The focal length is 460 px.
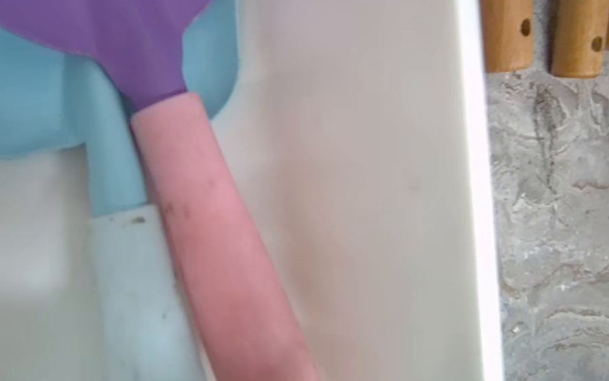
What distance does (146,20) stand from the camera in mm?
96

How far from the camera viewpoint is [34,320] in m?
0.103

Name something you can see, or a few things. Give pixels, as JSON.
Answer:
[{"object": "box wall", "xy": [344, 27]}, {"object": "pink handle", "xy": [237, 298]}]

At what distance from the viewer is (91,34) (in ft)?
0.311

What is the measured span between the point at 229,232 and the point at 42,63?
2.04 inches

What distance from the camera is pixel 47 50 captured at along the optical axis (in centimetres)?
9.3

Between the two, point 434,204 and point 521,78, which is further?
point 521,78

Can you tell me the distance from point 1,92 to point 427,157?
0.279 ft

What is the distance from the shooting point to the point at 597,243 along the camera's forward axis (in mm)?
292

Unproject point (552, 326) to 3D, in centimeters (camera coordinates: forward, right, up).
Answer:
(26.7, 13.5, -6.9)

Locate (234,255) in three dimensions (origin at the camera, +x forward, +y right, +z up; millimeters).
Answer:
(94, -15, -12)

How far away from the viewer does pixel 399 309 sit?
101 mm

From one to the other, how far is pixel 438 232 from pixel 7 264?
0.091m

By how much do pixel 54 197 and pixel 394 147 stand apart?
0.250 feet

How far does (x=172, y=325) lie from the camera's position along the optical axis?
0.311 ft

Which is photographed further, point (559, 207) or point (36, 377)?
point (559, 207)

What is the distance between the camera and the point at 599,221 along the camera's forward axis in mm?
290

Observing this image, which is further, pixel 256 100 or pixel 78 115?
pixel 256 100
